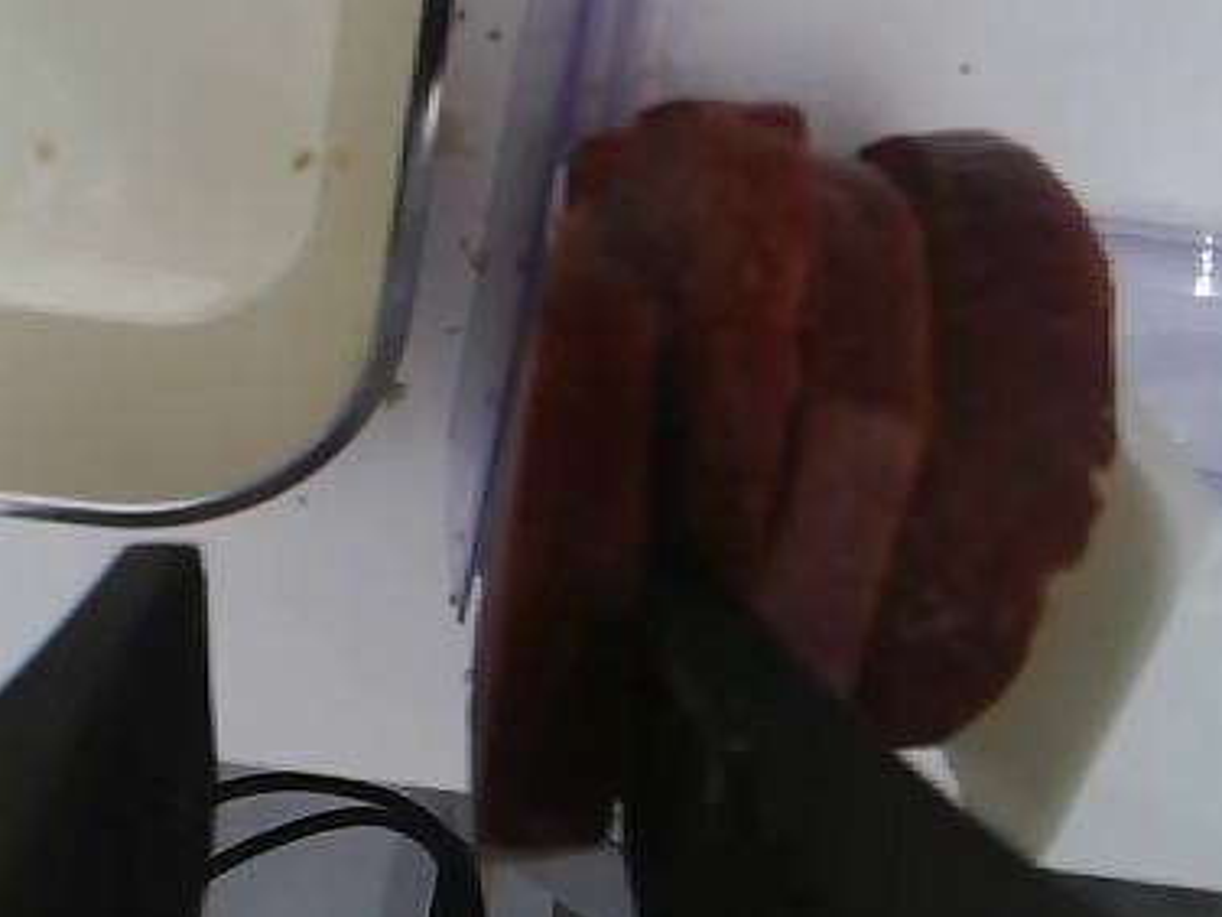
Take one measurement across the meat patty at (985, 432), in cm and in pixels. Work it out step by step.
Physical size ≈ 5.0 cm
Opposite edges: (983, 711), (989, 139)
Apparent size = sqrt((989 - 983)^2 + (711 - 139)^2) = 572 px
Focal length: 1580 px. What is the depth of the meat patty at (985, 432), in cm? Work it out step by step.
Depth = focal length * physical size / apparent size = 1580 * 5.0 / 572 = 13.8 cm
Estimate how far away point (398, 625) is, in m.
0.209
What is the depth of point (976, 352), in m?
0.128
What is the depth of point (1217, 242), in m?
0.177
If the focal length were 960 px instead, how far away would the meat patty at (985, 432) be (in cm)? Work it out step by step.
Depth = focal length * physical size / apparent size = 960 * 5.0 / 572 = 8.4 cm
